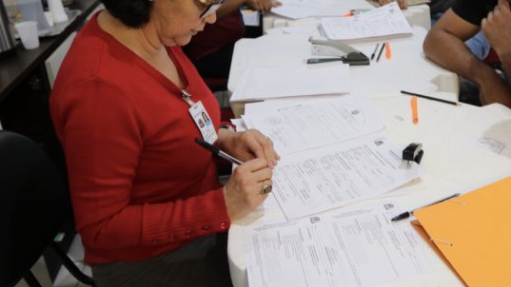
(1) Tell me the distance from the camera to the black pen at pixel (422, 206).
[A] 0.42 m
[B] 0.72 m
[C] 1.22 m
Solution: C
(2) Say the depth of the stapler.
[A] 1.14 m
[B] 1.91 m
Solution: B
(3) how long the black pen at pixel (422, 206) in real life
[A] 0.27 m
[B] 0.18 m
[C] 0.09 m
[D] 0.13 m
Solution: D
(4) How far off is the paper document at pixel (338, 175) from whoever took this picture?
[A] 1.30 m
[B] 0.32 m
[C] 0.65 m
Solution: A
